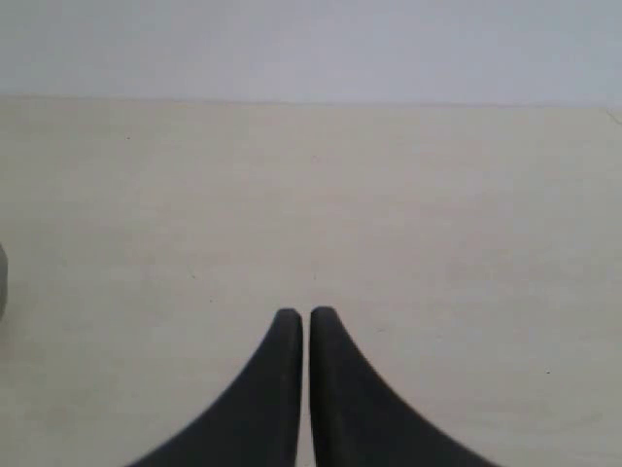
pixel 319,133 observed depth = 59.6cm
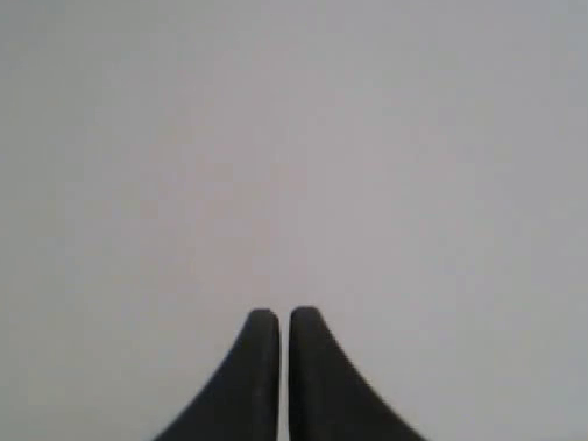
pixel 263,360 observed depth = 9.4cm
